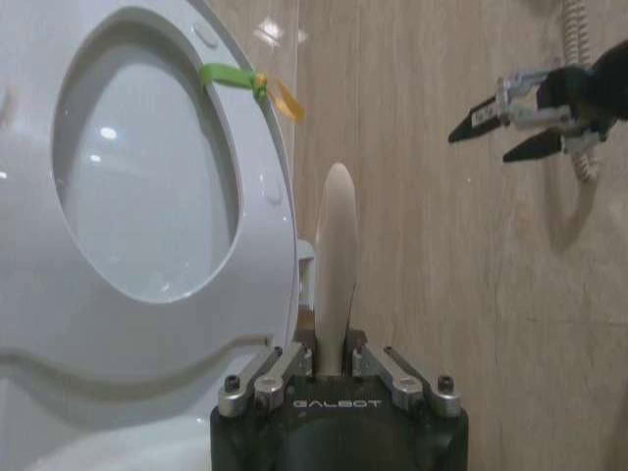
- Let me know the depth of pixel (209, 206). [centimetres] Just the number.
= 47.1
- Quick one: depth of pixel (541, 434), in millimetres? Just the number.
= 485
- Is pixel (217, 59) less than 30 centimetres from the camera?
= no
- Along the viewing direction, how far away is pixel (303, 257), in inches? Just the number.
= 32.2
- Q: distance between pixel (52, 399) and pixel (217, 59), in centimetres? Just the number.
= 40.8
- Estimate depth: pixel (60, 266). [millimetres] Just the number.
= 294
